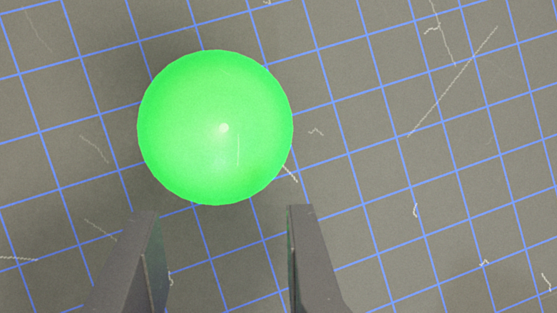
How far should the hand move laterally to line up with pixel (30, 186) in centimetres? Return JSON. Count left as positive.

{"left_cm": 8.4}

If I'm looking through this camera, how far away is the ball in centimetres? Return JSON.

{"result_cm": 15.3}

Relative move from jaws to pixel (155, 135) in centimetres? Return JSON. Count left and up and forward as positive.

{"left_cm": 2.6, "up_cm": 0.3, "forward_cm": 5.4}

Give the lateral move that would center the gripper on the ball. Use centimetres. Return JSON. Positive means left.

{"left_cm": 0.6}

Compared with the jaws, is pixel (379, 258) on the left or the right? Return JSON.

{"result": "right"}

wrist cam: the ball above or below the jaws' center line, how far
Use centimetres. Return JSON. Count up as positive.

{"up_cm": 0.9}

